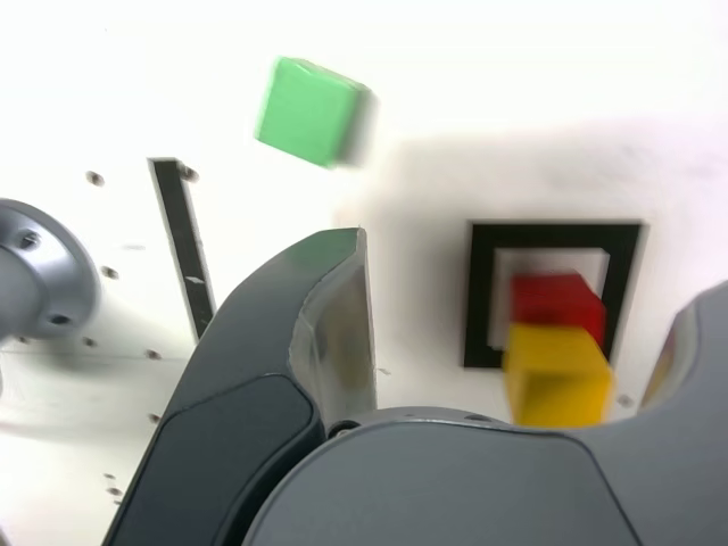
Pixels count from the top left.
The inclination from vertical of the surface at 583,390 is 87°.
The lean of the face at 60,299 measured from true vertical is 57°.
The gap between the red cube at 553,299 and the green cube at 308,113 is 123 mm.
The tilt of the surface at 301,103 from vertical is 90°.
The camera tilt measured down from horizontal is 63°.
